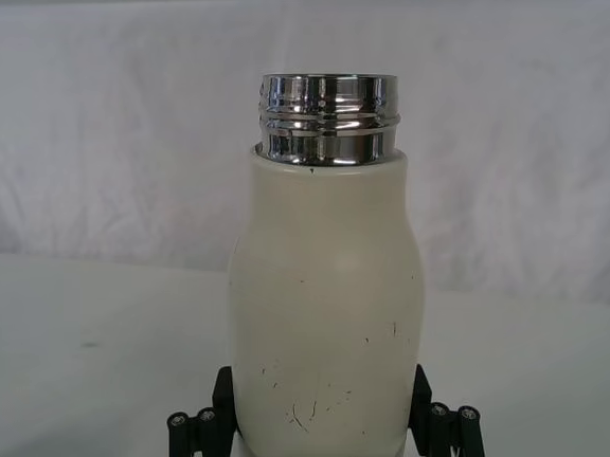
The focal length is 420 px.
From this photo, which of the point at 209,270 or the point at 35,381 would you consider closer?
the point at 35,381

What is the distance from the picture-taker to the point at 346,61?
46.3 cm

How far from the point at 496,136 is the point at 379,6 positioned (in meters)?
0.187

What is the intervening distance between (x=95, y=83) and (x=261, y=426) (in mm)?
526

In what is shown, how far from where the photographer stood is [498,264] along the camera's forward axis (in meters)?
0.509

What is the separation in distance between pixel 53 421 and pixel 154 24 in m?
0.424

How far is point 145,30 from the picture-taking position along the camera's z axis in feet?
1.622

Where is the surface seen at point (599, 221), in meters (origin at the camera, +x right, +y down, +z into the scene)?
(0.336, -0.008, 0.469)

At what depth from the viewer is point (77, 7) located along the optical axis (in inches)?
19.87

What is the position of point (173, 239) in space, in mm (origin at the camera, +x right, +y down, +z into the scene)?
(-184, 16, 584)

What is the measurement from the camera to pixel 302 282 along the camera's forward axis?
0.114 meters

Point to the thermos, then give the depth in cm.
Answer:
(327, 322), 11.5 cm

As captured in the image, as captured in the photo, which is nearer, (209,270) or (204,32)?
(204,32)

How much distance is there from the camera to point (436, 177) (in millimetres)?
488

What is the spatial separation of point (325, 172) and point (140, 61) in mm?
487

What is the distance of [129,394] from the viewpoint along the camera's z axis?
32.5 centimetres

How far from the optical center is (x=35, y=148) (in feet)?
1.891

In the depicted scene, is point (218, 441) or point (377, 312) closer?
point (377, 312)
